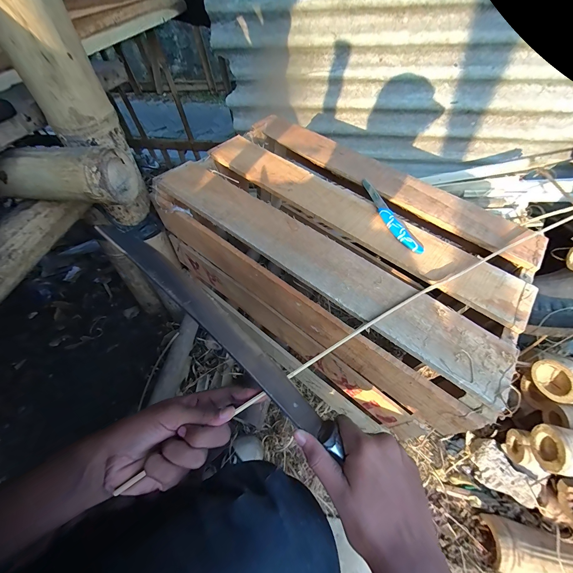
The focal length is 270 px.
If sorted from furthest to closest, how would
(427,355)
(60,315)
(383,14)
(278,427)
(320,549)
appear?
1. (60,315)
2. (383,14)
3. (278,427)
4. (427,355)
5. (320,549)

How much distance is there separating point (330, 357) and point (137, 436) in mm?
295

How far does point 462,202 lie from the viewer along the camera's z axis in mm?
471

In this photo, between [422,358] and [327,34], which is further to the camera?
[327,34]

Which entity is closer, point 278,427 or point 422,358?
point 422,358

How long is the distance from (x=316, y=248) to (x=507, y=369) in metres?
0.270

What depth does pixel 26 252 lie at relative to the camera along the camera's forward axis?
1.220ft

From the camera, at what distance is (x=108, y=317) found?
794 millimetres

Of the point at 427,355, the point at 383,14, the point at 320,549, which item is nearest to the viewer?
the point at 320,549

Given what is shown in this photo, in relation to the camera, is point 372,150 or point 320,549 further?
point 372,150

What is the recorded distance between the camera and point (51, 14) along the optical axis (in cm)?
30.1

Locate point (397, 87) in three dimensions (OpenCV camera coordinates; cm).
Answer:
(32.6, -58.8, 78.4)

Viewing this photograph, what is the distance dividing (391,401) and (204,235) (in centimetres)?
39.5

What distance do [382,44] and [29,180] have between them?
2.898 feet

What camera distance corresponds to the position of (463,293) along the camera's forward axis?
1.186 ft

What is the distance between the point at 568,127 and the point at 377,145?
0.525 metres

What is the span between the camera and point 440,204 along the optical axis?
1.517 ft

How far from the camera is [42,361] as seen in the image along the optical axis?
696 mm

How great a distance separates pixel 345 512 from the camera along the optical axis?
21.2 cm

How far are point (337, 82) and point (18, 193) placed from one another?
840 mm

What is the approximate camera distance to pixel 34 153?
1.152 feet

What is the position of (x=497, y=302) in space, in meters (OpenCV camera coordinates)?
(0.283, 0.021, 0.356)

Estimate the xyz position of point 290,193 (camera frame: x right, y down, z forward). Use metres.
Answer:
(0.006, -0.160, 0.458)
